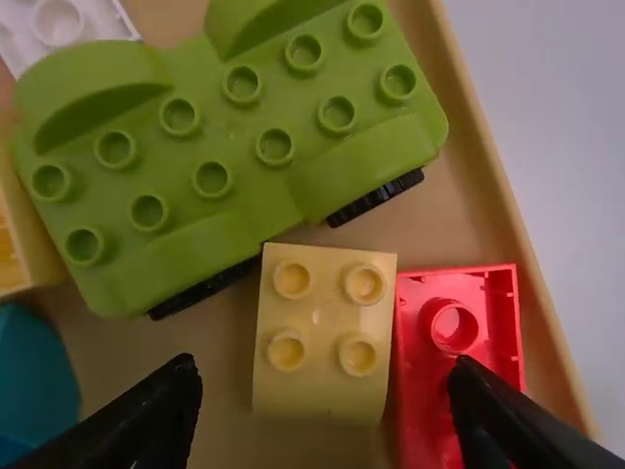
Q1. In image coordinates where x increases rightward, what sign, negative or positive, does the horizontal displacement from the pale yellow block at pixel (322,356) to the red block at pixel (454,312) have? Format: JSON
A1. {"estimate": "positive"}

Q2. For a person facing the camera, which one is on their left, the pale yellow block at pixel (322,356) or the red block at pixel (454,312)? Format: JSON
A2. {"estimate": "the red block"}

